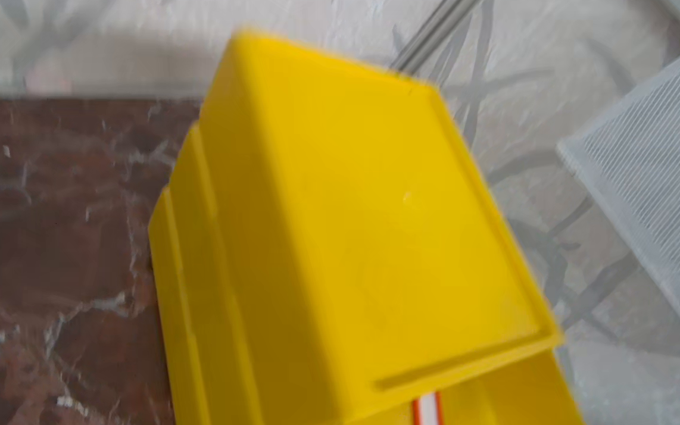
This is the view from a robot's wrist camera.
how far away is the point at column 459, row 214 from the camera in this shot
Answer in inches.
11.0 in

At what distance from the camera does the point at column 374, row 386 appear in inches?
6.4 in

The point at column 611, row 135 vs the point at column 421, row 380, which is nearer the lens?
the point at column 421, row 380

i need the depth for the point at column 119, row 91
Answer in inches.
17.8 in

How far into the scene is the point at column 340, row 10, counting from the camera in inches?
23.8 in

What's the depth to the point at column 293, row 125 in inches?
8.5 in

